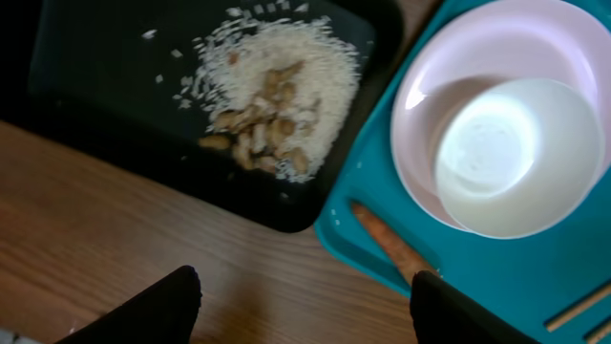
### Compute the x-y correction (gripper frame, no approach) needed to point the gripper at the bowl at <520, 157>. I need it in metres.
0.189 metres to the right and 0.034 metres down

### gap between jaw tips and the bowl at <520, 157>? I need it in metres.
0.262 metres

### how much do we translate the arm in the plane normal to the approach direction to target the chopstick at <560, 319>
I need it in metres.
0.260 metres to the right and 0.200 metres down

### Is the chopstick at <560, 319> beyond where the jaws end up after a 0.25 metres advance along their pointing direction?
no

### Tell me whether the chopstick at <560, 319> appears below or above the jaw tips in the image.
below

